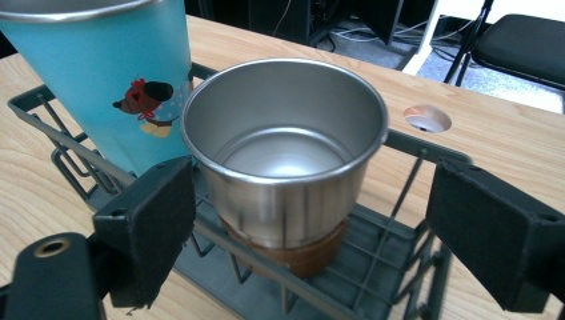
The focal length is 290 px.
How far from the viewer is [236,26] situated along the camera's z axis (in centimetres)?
156.1

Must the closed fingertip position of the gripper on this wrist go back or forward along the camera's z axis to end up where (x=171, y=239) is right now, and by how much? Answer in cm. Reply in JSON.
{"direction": "back", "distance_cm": 3.7}

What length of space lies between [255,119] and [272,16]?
1496 millimetres

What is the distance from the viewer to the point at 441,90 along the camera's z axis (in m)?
0.356

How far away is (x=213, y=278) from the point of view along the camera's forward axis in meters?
0.178

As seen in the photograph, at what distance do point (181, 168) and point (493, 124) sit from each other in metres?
0.343

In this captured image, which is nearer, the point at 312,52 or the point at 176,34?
the point at 176,34

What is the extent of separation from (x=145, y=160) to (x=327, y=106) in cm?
10.9

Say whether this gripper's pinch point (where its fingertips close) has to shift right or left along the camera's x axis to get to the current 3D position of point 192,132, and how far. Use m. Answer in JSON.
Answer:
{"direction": "left", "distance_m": 0.049}

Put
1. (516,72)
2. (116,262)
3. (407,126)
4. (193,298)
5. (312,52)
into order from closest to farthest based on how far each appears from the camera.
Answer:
(116,262), (193,298), (407,126), (312,52), (516,72)

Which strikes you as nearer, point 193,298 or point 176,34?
point 176,34

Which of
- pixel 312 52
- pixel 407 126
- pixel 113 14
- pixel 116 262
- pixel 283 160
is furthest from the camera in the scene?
pixel 312 52

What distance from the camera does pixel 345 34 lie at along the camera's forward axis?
6.354 feet

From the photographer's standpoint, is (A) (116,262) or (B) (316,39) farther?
(B) (316,39)

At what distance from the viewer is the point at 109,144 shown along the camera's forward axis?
6.23 inches

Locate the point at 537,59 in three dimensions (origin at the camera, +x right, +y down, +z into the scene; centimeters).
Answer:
(66.9, -26.3, 75.4)

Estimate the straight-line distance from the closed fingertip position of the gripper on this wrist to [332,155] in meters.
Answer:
0.054

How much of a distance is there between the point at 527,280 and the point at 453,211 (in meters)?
0.021

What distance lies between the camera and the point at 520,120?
31.2 centimetres

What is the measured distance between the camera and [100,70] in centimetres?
12.1

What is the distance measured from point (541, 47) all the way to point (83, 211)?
110.1 cm

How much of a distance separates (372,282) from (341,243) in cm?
2.6

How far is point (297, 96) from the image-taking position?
0.163 meters

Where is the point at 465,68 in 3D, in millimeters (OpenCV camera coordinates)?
(679, -337, 1064)

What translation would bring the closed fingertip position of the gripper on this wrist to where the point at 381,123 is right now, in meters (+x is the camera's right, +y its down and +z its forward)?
(0.031, -0.021, 0.003)

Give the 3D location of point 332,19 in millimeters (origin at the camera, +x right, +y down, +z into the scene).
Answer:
(324, -901, 1853)

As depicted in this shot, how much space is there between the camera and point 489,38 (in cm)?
84.4
